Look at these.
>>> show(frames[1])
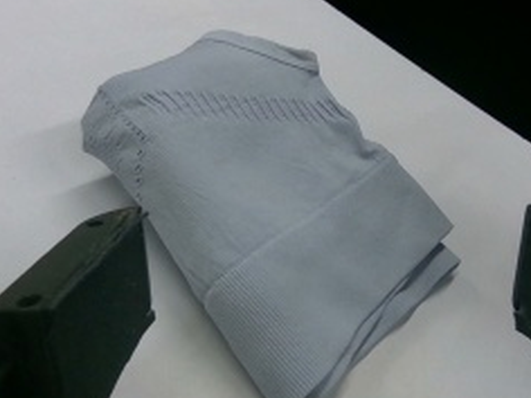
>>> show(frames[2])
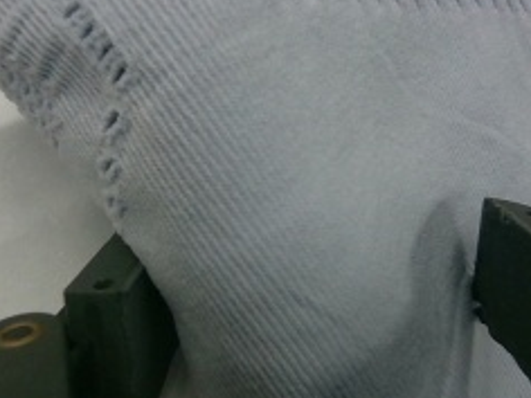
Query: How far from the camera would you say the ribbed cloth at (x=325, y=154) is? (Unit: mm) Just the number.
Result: 73
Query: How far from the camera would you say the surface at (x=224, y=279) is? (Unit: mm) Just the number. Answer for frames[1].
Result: 194
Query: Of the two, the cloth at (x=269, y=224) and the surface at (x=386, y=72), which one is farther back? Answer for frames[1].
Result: surface at (x=386, y=72)
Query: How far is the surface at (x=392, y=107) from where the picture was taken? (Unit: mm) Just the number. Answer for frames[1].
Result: 437
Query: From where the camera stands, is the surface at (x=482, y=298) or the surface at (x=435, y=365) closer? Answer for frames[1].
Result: surface at (x=435, y=365)
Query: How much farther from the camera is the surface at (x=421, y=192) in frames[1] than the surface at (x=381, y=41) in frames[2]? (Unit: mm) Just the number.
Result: 198
